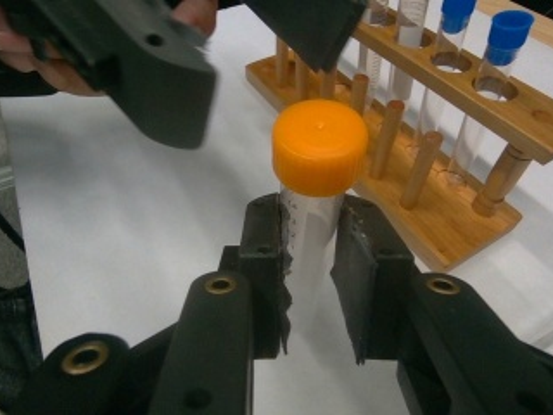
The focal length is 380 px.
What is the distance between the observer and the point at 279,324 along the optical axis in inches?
3.12

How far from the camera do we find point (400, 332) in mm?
78

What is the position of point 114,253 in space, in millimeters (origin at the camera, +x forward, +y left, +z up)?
(235, 102, -29)

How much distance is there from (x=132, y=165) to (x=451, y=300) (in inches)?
10.35

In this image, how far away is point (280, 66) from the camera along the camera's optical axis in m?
0.30

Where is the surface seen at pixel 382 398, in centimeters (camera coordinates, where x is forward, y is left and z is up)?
(18.3, -5.2, -9.3)

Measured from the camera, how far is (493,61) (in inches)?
7.04

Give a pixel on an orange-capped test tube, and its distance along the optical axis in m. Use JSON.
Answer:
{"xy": [317, 184], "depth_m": 0.066}

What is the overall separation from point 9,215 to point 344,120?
4.247ft

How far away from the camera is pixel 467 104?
0.19 metres

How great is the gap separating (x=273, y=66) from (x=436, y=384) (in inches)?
12.35

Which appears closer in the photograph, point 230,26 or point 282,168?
point 282,168

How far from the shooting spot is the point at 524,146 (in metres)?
0.18

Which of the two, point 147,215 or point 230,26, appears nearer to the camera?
point 147,215

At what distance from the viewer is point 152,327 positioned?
0.20 meters

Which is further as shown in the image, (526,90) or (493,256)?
(493,256)

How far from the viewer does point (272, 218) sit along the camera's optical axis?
8.8 centimetres

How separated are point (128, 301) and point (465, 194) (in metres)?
0.22
